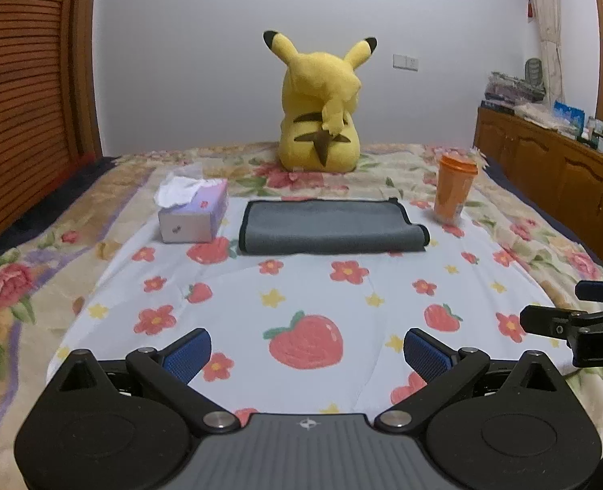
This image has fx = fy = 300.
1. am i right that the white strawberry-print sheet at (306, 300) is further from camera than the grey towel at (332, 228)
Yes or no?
no
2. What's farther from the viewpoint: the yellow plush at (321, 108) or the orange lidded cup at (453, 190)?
yellow plush
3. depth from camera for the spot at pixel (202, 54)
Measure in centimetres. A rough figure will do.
142
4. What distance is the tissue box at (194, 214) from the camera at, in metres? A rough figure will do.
0.44
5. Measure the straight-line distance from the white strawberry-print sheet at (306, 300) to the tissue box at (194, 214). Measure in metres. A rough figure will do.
0.22
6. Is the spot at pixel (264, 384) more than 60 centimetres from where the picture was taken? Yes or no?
no
